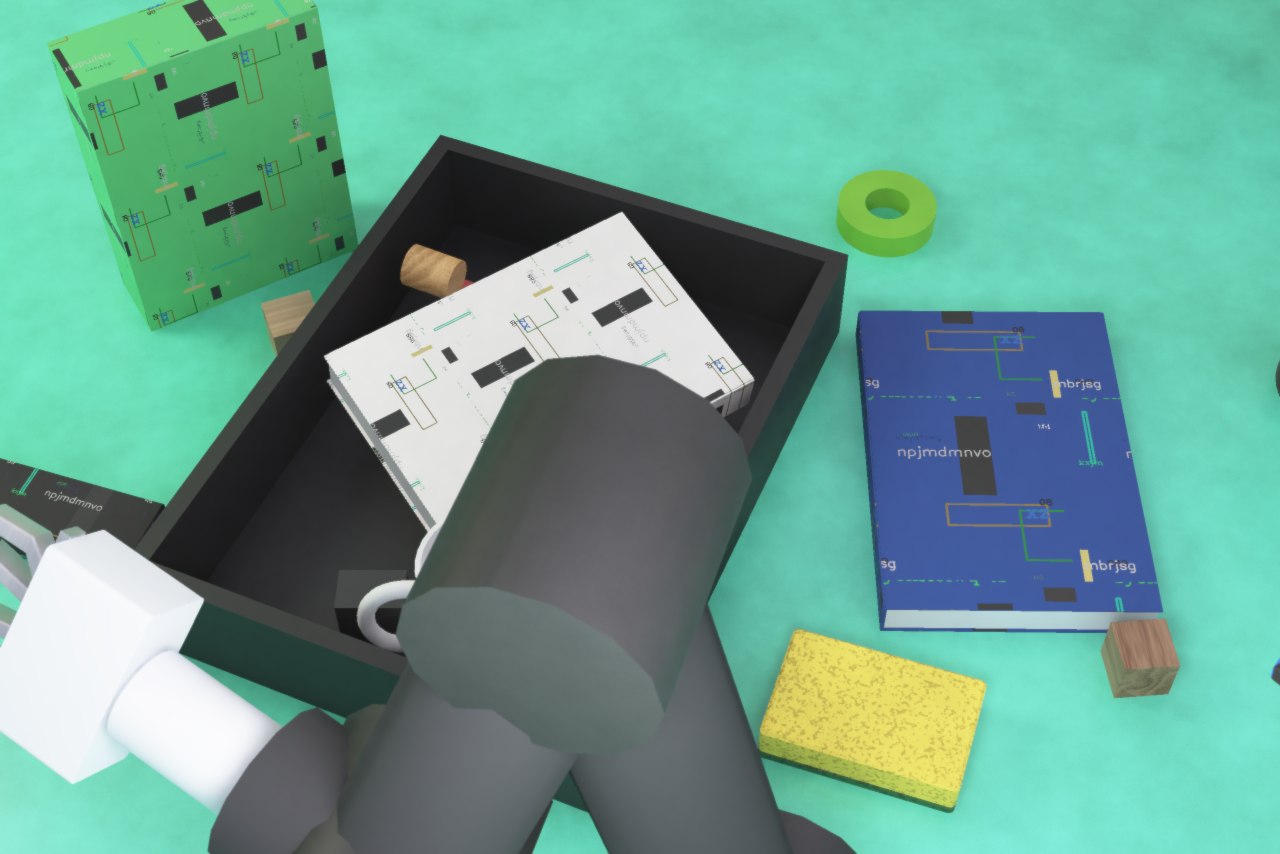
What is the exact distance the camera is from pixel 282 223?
4.108ft

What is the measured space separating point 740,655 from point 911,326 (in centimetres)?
27.4

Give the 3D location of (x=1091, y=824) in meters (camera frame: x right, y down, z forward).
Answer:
(0.252, 0.222, 1.021)

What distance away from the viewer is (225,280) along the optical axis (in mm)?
1261

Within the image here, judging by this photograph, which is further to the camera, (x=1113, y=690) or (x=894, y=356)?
(x=894, y=356)

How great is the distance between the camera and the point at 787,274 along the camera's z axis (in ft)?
3.996

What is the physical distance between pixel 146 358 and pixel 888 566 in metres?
0.522

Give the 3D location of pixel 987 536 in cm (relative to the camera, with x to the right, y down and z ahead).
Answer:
(21.2, 6.7, 111.7)

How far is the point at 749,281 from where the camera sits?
48.74 inches

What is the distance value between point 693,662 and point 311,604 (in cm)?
49.5

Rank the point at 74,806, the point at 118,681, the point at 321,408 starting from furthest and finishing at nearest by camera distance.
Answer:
1. the point at 321,408
2. the point at 74,806
3. the point at 118,681

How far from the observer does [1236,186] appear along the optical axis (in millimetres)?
1347

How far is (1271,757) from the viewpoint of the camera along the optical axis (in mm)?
1047

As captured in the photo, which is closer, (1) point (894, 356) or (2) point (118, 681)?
(2) point (118, 681)

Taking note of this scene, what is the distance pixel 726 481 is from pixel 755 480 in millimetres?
488

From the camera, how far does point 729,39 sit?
145.6 centimetres

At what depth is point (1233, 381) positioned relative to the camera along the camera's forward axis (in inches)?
48.30
